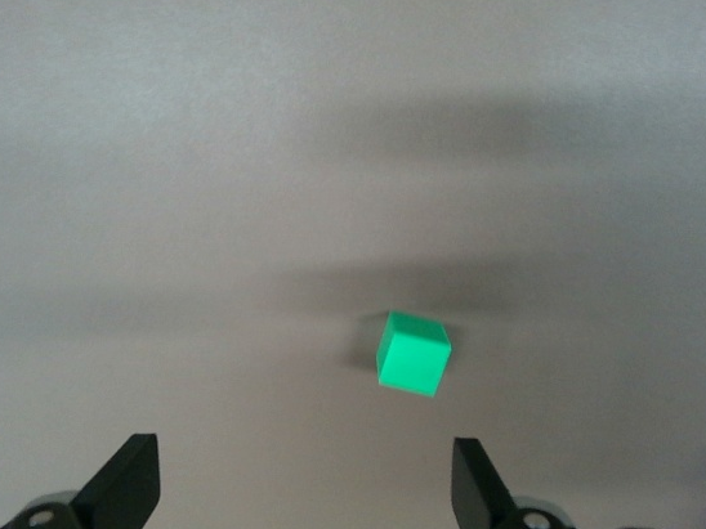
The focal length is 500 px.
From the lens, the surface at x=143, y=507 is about 136 mm away.
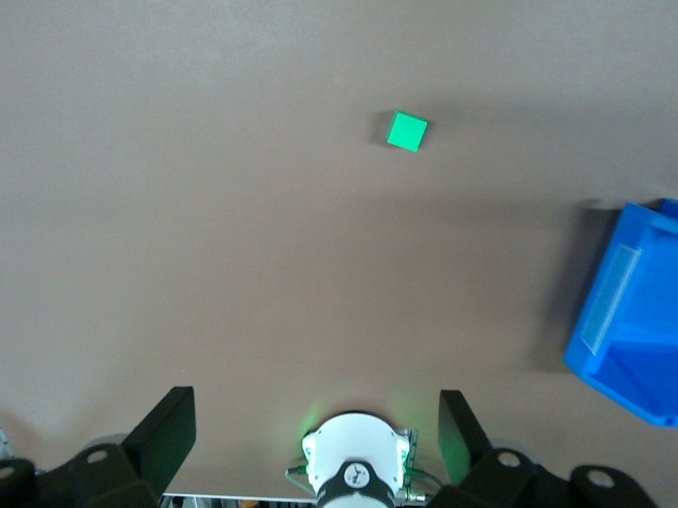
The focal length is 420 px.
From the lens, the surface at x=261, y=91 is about 488 mm away.
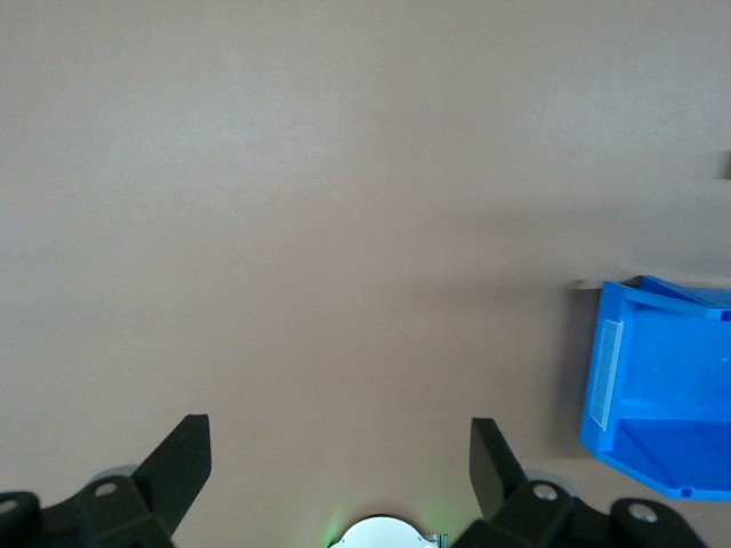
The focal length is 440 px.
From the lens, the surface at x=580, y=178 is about 585 mm away.
